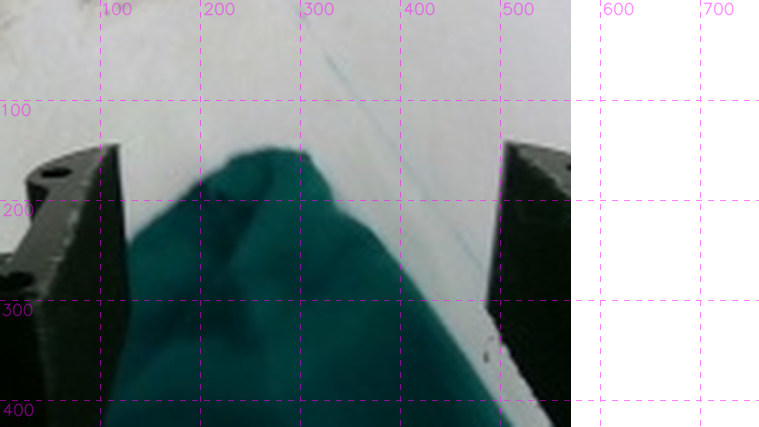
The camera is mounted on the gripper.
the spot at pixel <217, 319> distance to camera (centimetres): 13.0
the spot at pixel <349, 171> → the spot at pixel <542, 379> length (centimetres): 5.6
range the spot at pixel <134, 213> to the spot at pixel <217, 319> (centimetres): 2.5
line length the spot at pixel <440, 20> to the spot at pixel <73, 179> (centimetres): 8.5
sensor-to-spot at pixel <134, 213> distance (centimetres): 14.0
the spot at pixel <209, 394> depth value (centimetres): 12.0
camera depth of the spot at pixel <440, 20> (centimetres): 15.6
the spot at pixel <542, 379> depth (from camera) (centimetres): 9.6
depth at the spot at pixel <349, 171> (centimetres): 14.2
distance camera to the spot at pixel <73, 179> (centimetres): 9.8
